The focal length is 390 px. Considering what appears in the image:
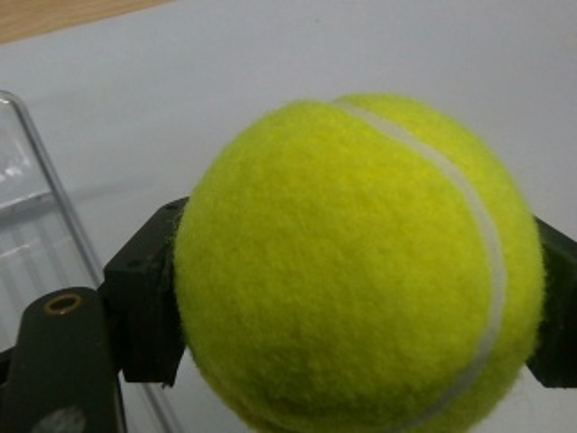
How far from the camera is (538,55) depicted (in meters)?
0.34

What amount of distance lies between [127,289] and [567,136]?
362mm

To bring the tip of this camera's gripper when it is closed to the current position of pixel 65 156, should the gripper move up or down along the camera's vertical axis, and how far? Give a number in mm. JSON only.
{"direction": "up", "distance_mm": 36}

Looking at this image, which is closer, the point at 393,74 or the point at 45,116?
the point at 45,116

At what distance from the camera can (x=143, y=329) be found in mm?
71

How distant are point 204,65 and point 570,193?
0.28 metres

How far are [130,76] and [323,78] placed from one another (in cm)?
12.9

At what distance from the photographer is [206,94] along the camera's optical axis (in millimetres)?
253

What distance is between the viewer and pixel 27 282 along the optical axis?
19.5cm

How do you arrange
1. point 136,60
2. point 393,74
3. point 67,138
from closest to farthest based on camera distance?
point 67,138 → point 136,60 → point 393,74

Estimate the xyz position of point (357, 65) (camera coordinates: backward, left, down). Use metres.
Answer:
(-0.291, -0.052, -0.112)

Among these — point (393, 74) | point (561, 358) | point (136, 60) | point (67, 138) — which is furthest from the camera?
point (393, 74)

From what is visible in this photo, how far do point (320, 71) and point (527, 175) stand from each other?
0.17 metres

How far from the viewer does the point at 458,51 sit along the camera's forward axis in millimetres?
322

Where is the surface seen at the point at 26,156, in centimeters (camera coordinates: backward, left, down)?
(-21.7, 14.4, -3.3)

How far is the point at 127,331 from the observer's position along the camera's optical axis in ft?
0.23

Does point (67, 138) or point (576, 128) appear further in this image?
point (576, 128)

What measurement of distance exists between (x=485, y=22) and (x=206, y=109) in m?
0.27

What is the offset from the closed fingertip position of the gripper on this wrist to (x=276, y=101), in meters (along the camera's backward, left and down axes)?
(-0.150, 0.020, -0.078)

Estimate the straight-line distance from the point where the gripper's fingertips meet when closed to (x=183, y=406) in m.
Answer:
0.13

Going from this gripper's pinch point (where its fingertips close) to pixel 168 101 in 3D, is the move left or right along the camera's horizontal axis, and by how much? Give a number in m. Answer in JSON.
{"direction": "left", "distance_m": 0.087}

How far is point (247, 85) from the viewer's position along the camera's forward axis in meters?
0.26

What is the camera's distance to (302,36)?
28.9 cm

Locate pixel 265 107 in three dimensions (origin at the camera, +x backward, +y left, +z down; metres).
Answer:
(-0.258, 0.015, -0.072)

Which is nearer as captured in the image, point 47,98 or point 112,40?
point 47,98

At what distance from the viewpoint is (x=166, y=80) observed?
25.1 cm

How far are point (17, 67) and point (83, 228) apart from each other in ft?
0.37
